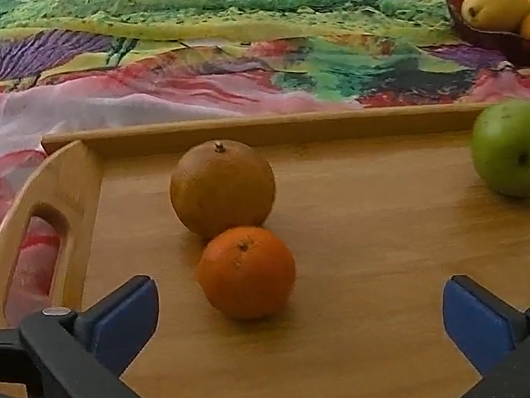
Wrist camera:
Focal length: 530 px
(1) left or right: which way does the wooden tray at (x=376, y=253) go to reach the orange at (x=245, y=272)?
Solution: Left
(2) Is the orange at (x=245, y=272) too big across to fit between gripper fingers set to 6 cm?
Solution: No
